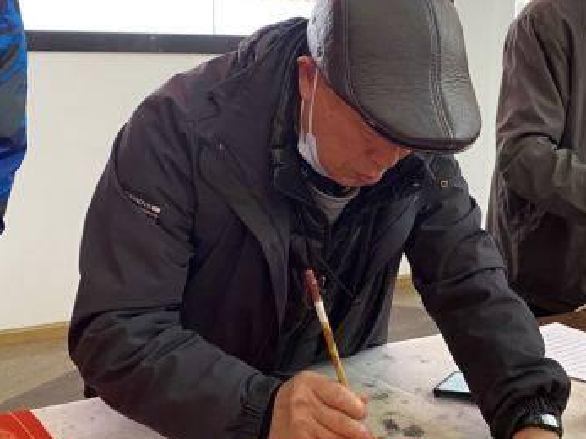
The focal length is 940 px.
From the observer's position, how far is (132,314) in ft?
3.62

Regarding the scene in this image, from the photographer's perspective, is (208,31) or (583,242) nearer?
(583,242)

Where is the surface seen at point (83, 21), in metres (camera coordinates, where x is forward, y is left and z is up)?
(3.62, 0.78, 0.75)

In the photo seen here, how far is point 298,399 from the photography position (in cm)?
101

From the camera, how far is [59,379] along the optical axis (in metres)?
3.37

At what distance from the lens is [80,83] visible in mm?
3677

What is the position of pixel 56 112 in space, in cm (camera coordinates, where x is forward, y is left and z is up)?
(366, 88, 41)

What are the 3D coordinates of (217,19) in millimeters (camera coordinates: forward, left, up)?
(3836, 304, 812)

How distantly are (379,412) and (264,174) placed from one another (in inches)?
13.7

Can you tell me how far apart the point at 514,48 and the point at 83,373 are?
1203mm

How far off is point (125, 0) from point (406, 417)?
280 cm

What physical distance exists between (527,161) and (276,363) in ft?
2.52

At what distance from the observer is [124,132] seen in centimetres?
121

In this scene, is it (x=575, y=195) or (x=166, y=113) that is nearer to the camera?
(x=166, y=113)

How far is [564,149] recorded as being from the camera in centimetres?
182

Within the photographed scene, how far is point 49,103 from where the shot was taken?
144 inches

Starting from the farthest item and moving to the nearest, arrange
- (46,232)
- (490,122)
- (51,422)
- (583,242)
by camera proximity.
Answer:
(490,122) > (46,232) > (583,242) > (51,422)

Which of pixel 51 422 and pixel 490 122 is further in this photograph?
pixel 490 122

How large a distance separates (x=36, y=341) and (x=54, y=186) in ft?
2.00

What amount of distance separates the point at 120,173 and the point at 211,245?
143 millimetres

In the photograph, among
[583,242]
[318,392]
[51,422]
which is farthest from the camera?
[583,242]

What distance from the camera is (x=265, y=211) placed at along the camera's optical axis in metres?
1.16

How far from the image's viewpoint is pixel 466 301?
126 centimetres
